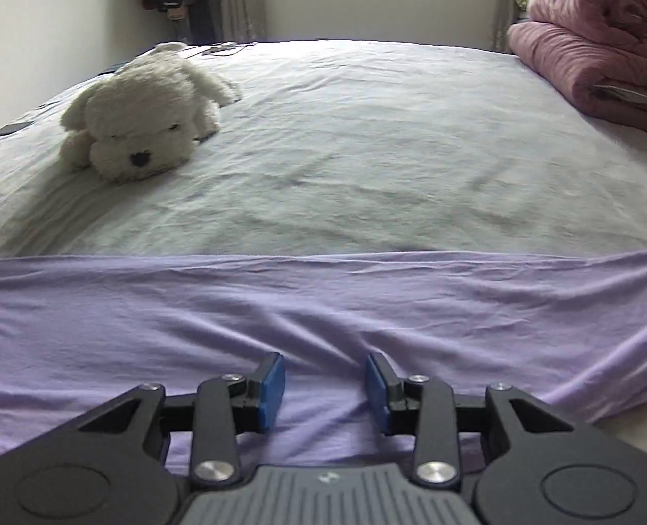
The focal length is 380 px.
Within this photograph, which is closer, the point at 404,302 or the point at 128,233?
the point at 404,302

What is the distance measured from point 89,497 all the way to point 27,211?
40.4 cm

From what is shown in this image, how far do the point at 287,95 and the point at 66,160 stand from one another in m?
0.334

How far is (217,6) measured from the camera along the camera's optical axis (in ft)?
6.365

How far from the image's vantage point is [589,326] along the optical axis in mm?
167

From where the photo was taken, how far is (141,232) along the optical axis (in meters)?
0.265

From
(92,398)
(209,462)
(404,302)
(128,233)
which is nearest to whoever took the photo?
(209,462)

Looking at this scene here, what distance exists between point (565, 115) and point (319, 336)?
22.13 inches

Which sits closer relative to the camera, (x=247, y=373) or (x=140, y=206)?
(x=247, y=373)

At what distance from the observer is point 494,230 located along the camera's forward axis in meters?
0.246

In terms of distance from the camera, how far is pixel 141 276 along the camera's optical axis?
0.214m

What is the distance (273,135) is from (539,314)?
0.326 m

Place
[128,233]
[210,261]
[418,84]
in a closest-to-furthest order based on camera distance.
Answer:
[210,261], [128,233], [418,84]

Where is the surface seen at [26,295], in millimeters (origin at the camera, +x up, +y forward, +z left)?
(-22, 204, 207)

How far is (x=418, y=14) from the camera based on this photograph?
178.8cm

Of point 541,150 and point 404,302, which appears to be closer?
point 404,302

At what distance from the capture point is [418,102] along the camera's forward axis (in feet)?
1.616

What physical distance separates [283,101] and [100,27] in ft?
6.408

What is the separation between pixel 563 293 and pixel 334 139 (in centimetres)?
27.3

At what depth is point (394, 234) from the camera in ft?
0.807

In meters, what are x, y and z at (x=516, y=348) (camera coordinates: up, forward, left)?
(-0.041, 0.162, -0.092)

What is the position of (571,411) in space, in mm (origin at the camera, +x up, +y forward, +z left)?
(-64, 130, -108)

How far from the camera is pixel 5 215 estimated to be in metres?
0.313
